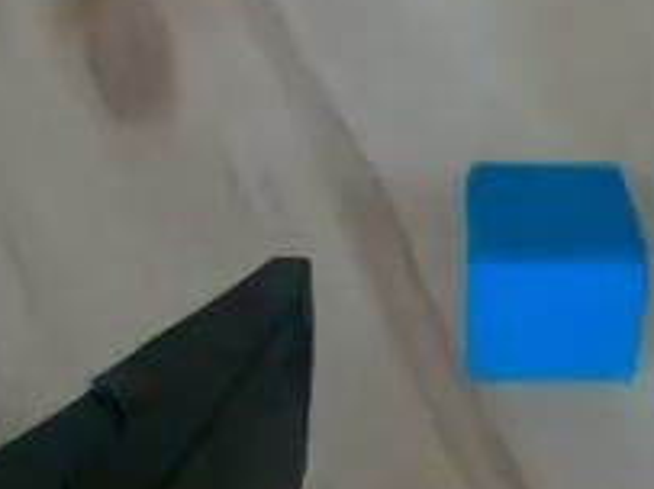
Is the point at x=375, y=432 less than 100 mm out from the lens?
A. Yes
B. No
B
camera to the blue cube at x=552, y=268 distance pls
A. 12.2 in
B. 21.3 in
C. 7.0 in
C
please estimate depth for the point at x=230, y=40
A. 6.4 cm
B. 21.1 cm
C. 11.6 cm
B
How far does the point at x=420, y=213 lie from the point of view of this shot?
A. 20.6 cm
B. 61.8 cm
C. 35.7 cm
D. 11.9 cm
A
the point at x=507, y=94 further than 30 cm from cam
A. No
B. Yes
A
